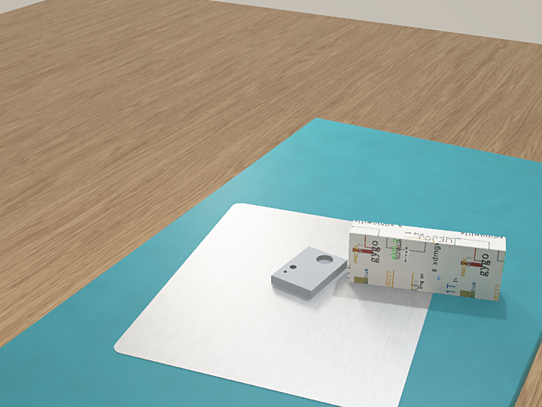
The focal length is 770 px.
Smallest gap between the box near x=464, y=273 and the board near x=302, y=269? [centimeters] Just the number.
0.7
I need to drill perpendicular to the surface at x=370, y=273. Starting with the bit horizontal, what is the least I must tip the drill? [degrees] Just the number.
0
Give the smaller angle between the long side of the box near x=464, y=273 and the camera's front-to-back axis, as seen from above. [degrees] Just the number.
75
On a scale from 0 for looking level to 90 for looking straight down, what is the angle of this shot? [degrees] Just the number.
28
